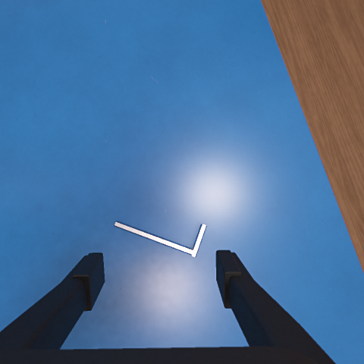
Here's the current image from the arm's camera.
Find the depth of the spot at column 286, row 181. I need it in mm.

about 315 millimetres

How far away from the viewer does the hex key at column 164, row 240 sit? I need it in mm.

about 293 millimetres

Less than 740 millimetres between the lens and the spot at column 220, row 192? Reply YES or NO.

YES

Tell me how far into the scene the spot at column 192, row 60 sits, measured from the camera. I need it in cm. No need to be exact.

about 32 centimetres

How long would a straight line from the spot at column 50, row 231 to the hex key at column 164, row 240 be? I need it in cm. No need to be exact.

about 11 centimetres

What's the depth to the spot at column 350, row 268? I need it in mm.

about 310 millimetres

